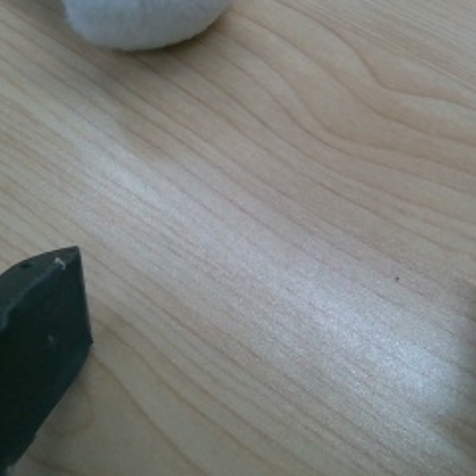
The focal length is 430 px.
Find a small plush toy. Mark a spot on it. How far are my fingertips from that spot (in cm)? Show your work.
Where the fingertips would meet: at (295, 262), depth ≈ 11.2 cm
Small plush toy: at (129, 24), depth ≈ 11.9 cm
Ahead = object depth - fingertip depth = 11.9 - 11.2 = 0.7 cm
Right of the fingertips ≈ -4.5 cm
Down from the fingertips ≈ -6.6 cm
Total distance = sqrt(ahead^2 + right^2 + down^2) = sqrt(0.7^2 + (-4.5)^2 + (-6.6)^2) = 8.0 cm
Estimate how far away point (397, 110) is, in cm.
12.7
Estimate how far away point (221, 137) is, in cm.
12.3
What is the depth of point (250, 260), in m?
0.106
